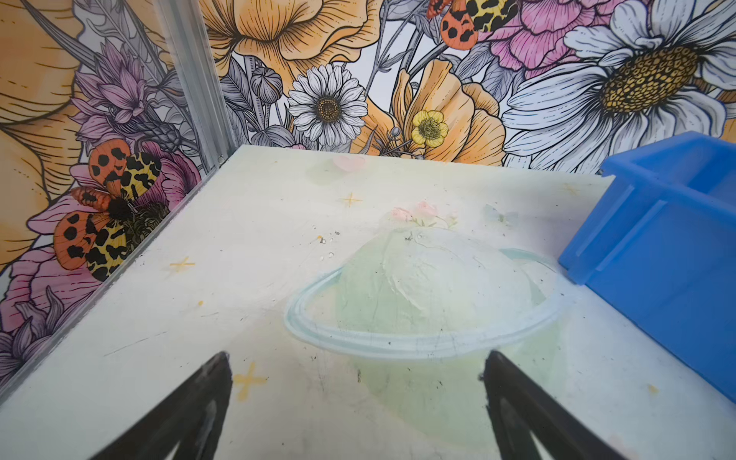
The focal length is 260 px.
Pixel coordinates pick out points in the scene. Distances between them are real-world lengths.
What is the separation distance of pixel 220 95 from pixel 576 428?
51.8 cm

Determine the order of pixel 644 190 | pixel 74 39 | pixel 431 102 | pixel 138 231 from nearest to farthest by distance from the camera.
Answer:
pixel 644 190 → pixel 74 39 → pixel 138 231 → pixel 431 102

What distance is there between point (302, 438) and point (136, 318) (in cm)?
16.6

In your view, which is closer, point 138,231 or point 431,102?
point 138,231

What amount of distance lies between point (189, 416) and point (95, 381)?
0.18 m

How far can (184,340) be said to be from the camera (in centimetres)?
20.1

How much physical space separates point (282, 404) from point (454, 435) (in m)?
0.11

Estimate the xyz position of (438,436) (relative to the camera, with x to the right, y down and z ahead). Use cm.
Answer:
(4.9, 12.6, 16.3)

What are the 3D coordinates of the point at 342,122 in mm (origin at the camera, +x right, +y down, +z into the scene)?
(-31, -157, 431)

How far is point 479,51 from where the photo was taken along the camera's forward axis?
350 millimetres

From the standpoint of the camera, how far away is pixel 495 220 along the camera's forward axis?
0.32m

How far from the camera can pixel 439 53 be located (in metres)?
0.36

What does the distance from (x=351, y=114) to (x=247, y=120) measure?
0.18 m

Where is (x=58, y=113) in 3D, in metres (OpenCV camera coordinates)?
(-0.276, -0.094, 0.235)

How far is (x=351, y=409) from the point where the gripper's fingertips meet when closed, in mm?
102

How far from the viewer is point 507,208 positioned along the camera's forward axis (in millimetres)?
344

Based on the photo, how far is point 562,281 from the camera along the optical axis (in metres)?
0.26

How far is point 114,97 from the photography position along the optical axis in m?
0.28

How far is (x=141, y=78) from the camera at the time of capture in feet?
1.03

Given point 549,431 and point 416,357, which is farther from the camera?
point 416,357

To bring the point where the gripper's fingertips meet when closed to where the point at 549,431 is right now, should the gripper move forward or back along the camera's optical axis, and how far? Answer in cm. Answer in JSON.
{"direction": "back", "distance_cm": 2.9}

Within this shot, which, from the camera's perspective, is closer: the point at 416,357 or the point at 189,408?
the point at 189,408

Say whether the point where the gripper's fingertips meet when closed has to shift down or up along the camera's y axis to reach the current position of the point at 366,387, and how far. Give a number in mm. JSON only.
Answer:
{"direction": "down", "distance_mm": 57}

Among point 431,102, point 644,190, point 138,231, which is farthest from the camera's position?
point 431,102

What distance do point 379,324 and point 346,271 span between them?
6.1 centimetres

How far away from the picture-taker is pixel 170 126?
0.36 m

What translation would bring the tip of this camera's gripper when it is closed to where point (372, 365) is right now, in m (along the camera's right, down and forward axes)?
(0.009, 0.048, 0.099)
